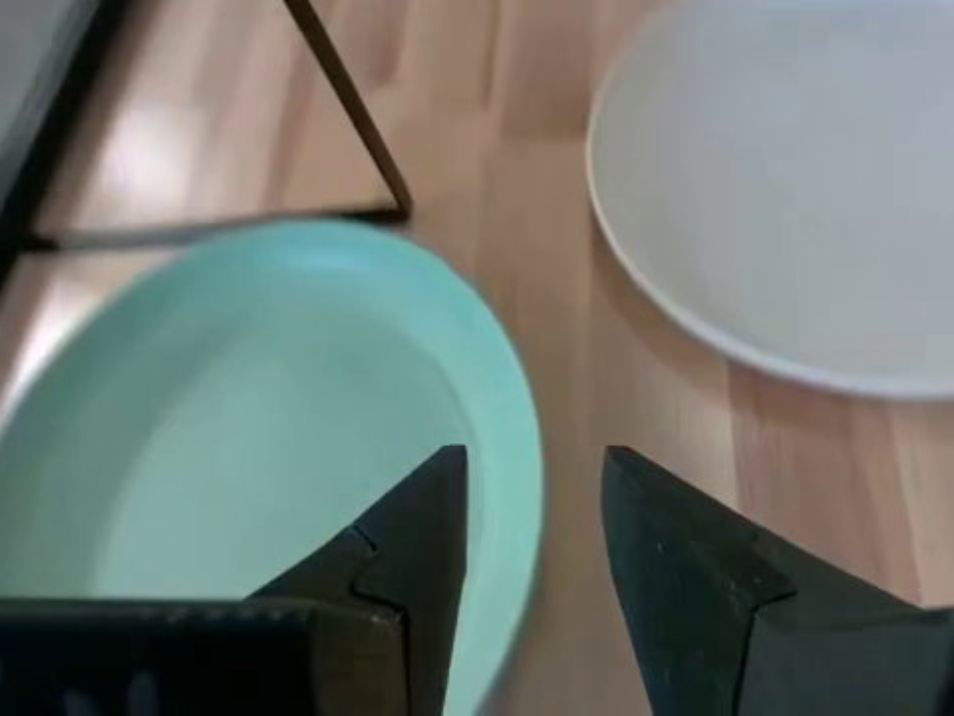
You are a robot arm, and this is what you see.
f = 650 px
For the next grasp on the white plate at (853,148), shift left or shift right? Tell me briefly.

That's right.

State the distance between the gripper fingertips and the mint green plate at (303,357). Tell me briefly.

Looks like 0.162 meters.

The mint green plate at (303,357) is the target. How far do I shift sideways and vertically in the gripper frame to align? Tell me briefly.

It's 0.081 meters to the left and 0.027 meters down.

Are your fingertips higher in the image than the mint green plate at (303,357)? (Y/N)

N.

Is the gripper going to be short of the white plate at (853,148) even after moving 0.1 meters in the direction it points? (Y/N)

Y

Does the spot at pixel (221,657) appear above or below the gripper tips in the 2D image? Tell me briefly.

In the 2D image, the spot at pixel (221,657) is below the gripper tips.

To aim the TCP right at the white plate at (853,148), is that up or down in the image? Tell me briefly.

Up, toward the white plate at (853,148).

